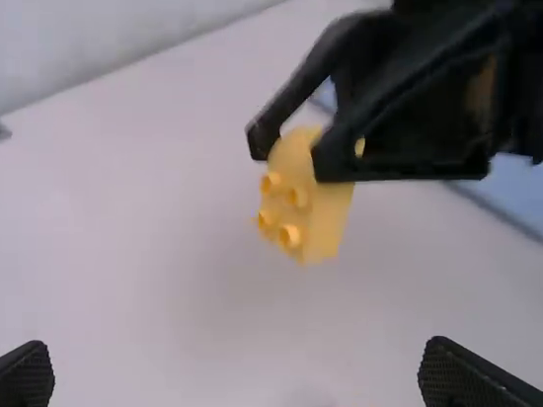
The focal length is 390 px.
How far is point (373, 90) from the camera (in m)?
0.132
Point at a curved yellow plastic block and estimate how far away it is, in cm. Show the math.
Location: (302, 214)
Edges: (261, 183), (349, 204)
Size in the image = sqrt((349 - 261)**2 + (204 - 183)**2) = 90 px
Actual size ~ 3.6 cm
Distance = focal length * actual size / size in the image = 390 * 3.6 / 90 = 15.6 cm
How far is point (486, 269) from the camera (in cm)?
40.1
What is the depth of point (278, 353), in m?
0.297
